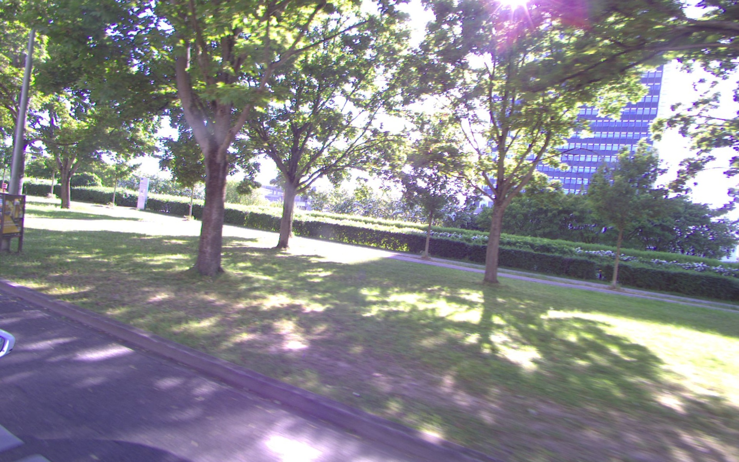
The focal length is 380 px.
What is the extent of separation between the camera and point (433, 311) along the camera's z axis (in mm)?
8032

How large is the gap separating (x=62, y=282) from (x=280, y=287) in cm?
376

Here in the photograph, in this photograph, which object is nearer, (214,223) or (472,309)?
(214,223)

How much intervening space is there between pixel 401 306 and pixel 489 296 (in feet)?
15.2

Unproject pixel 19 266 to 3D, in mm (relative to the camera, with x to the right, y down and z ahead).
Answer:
(-6528, 458, 7058)

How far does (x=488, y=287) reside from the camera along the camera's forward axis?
45.8 ft

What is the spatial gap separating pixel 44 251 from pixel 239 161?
1376 cm

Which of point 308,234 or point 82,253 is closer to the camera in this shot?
point 82,253

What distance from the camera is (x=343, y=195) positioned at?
158ft

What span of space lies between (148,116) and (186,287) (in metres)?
5.72

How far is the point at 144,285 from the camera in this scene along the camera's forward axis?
271 inches

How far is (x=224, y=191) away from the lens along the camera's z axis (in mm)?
8330

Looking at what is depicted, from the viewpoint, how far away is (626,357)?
625cm

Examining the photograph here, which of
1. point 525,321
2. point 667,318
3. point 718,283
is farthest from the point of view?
point 718,283

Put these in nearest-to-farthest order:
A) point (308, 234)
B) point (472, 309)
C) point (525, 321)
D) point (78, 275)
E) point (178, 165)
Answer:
point (78, 275), point (525, 321), point (472, 309), point (178, 165), point (308, 234)

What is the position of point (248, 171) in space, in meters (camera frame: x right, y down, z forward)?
(-7.29, -3.98, 22.62)

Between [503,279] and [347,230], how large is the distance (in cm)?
1439

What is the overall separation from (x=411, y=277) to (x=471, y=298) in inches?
152

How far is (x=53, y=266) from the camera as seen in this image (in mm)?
7479

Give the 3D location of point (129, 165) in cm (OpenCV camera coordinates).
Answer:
(-2224, -673, 3497)

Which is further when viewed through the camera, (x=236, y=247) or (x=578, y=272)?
(x=578, y=272)

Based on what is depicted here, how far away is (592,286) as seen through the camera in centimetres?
2006

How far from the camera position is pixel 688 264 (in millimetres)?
26354
